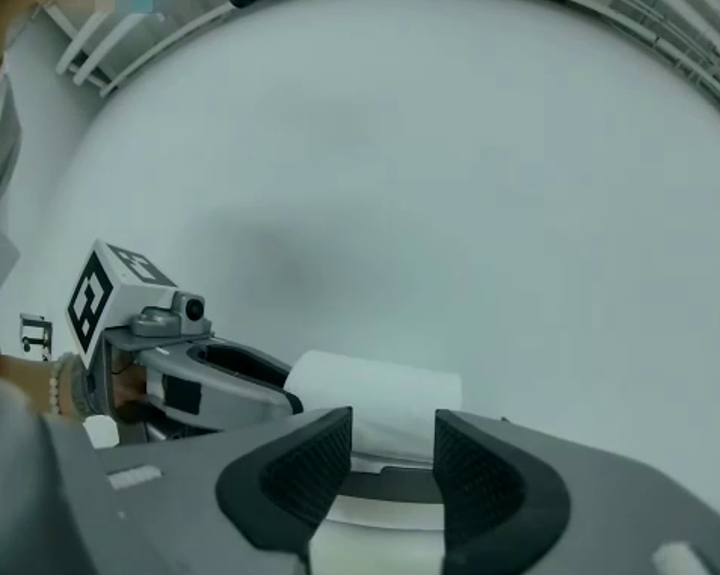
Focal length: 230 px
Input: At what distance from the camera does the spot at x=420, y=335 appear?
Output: Somewhere near 18.7 cm.
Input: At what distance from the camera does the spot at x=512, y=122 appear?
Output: Somewhere near 21.2 cm.
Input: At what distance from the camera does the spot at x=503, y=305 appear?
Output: Somewhere near 17.4 cm.
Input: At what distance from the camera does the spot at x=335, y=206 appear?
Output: Somewhere near 23.7 cm.
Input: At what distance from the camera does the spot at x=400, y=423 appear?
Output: Somewhere near 10.9 cm.
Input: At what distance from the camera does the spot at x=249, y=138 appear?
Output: Somewhere near 30.5 cm.
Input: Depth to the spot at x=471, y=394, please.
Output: 16.4 cm or so.
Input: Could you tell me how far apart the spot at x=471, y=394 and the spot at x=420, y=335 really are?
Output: ~6.8 cm
